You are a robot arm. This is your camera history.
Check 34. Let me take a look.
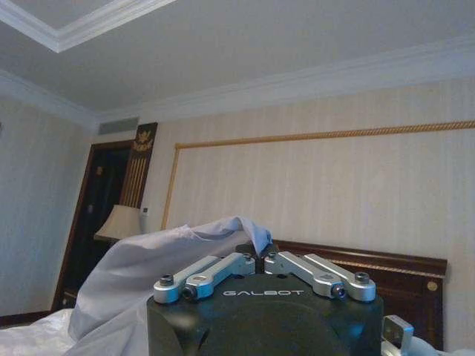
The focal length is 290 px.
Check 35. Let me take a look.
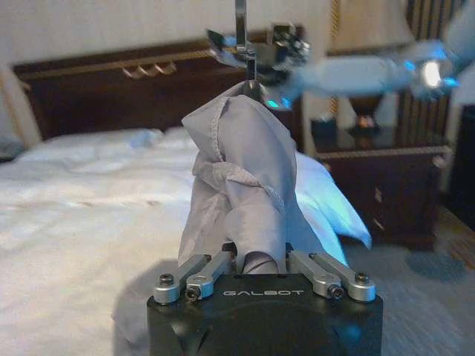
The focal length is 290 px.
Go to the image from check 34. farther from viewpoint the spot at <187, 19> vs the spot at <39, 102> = the spot at <39, 102>
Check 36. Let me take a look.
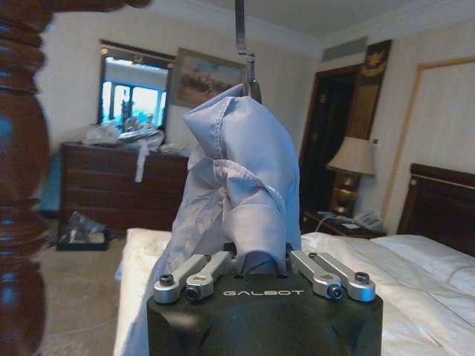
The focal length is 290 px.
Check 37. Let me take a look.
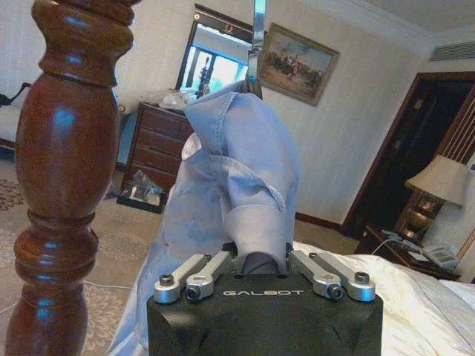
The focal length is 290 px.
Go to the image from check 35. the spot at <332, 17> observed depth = 167 cm
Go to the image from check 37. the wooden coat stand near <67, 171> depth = 25 cm
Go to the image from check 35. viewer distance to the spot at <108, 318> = 54 cm
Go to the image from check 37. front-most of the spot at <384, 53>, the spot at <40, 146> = the spot at <40, 146>
